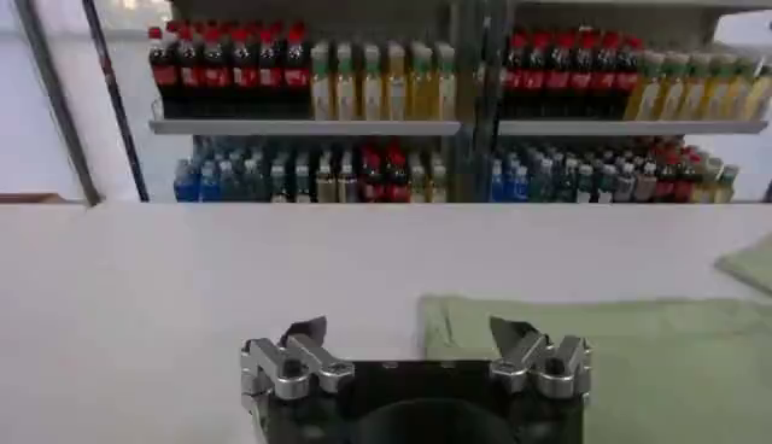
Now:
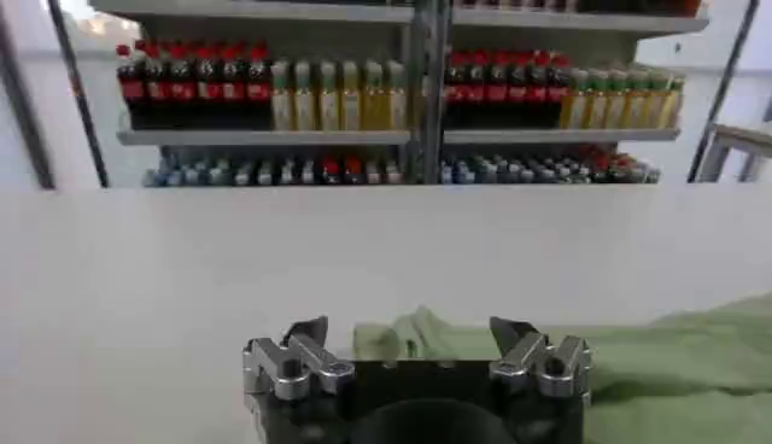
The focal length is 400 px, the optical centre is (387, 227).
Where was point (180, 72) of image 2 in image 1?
[214, 57]
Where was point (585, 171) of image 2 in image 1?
[651, 168]
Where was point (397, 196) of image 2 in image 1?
[474, 218]
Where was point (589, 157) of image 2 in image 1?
[656, 150]
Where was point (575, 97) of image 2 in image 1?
[647, 84]
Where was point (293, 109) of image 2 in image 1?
[334, 96]
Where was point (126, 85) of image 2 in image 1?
[158, 69]
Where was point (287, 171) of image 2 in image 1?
[325, 164]
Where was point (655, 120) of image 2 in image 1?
[739, 110]
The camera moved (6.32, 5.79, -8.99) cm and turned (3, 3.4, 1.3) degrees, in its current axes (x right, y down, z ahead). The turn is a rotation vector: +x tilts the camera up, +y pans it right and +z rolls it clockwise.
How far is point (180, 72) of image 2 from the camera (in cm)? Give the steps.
Match in image 1: (214, 57)
Lens distortion: small
With the camera's turn undone = (214, 57) rotated by (-3, -3.4, -1.3) degrees = (185, 81)
Disparity in y = 81 - 72 = 9 px, too small to triangulate
Depth: about 115.0 cm
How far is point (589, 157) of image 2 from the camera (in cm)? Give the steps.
Match in image 1: (656, 150)
Lens distortion: small
With the camera's turn undone = (656, 150) rotated by (-3, -3.4, -1.3) degrees = (619, 168)
Disparity in x = 619 - 589 = 30 px
Pixels from centre = 619 - 387 = 232 px
Depth = (focal length * move right - pixels from centre * move ahead) / disparity = (400 * 6.32 - 232 * (-8.99)) / 30 = (2528 - (-2085.68)) / 30 = 4613.68 / 30 = 153.8 cm
